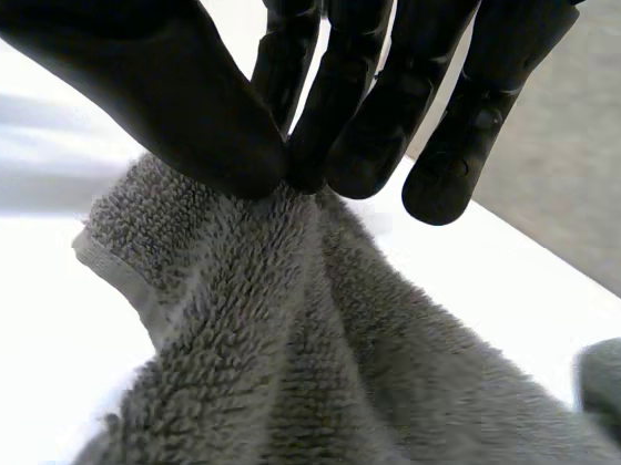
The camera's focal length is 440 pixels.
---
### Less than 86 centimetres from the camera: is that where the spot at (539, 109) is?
Yes

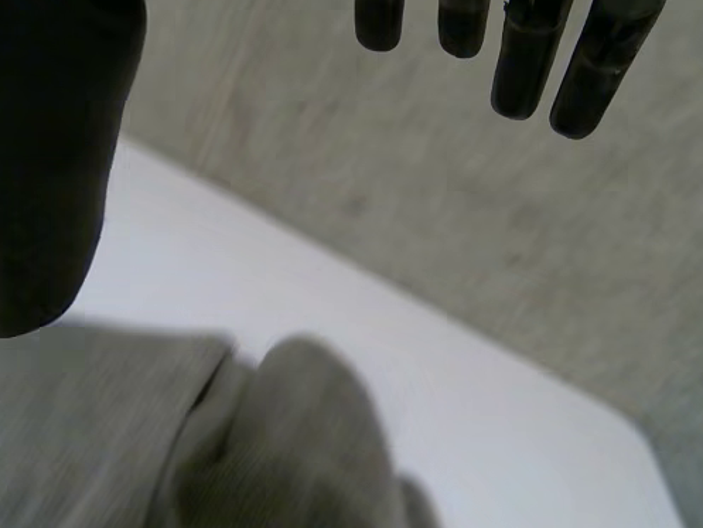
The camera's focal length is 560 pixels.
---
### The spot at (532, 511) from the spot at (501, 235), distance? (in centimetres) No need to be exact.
31

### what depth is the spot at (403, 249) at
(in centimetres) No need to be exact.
70

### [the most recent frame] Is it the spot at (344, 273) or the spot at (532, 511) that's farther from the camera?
spot at (344, 273)

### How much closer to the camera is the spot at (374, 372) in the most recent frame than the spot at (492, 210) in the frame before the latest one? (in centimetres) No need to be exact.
17

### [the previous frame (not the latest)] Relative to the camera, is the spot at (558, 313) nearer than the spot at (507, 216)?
Yes

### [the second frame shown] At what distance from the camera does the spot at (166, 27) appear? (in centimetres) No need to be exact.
68

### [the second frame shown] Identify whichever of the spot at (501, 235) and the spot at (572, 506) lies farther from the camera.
spot at (501, 235)

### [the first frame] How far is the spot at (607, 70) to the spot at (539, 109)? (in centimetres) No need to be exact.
9

